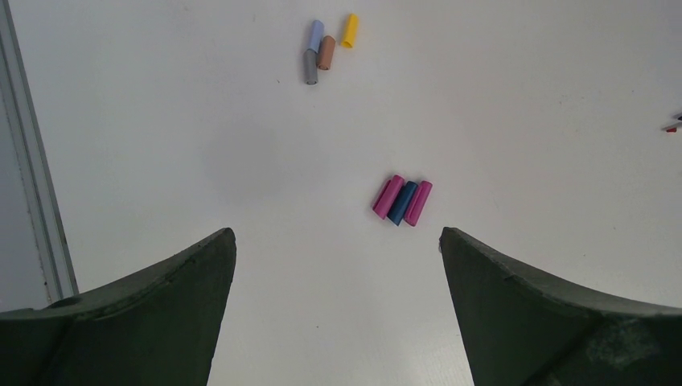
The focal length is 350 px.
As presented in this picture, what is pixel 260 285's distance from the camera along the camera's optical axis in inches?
12.39

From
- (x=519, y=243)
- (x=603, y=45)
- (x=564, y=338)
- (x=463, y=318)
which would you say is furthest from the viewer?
(x=603, y=45)

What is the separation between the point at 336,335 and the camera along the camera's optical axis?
30.7 cm

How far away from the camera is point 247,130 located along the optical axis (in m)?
0.334

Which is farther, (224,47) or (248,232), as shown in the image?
(224,47)

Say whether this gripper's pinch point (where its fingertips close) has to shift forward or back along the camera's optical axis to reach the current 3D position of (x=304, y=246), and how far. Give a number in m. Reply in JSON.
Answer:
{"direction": "forward", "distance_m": 0.169}

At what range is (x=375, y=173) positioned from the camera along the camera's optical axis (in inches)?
12.76

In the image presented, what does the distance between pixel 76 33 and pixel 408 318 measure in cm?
43.5

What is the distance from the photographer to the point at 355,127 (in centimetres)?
33.1

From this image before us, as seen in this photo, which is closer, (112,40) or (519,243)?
(519,243)

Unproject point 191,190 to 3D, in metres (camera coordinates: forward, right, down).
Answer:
(0.328, -0.144, -0.004)

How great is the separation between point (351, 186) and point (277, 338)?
0.501ft

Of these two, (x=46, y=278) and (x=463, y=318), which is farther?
(x=46, y=278)

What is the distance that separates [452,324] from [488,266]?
230 millimetres

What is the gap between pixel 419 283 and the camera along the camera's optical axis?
0.310m

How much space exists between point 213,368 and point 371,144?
0.818 feet

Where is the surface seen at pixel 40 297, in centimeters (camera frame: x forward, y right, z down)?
(32.2, -28.4, 9.7)

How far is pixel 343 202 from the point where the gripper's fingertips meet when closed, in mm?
173

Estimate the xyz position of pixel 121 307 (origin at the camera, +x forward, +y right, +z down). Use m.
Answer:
(0.072, -0.046, 0.024)

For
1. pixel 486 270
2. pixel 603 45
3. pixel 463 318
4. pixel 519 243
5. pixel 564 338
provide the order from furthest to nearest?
pixel 603 45 > pixel 519 243 > pixel 463 318 > pixel 486 270 > pixel 564 338

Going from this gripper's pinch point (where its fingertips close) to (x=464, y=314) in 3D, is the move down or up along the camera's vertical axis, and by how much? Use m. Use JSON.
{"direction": "down", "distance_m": 0.025}

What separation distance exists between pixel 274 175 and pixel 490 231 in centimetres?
20.6

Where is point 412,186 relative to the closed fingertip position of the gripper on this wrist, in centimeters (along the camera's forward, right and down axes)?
(16.5, 6.5, -2.5)

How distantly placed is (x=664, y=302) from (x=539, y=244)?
11.7 cm

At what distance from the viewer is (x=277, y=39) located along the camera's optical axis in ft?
1.131

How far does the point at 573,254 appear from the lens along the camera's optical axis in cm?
30.9

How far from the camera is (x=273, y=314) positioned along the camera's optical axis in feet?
1.021
